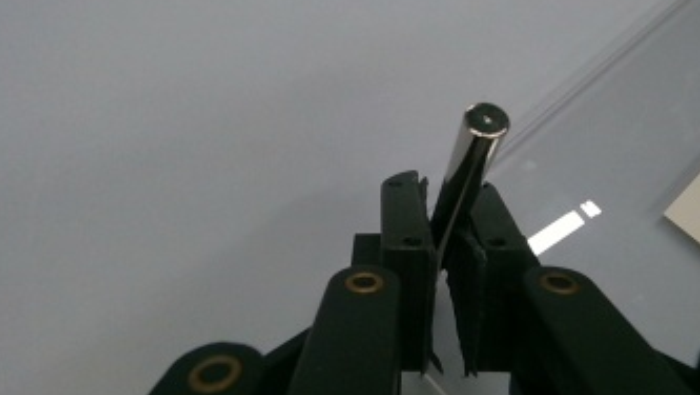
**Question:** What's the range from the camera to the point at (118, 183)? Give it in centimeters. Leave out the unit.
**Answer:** 13.7

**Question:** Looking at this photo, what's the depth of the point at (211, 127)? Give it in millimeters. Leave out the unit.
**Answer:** 148

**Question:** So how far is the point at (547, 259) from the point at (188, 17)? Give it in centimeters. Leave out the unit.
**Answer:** 15.3

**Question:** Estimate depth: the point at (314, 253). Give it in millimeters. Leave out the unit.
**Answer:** 125

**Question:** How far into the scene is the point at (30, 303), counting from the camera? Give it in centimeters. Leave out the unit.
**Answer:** 11.9

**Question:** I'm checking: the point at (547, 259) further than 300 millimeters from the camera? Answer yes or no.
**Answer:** No

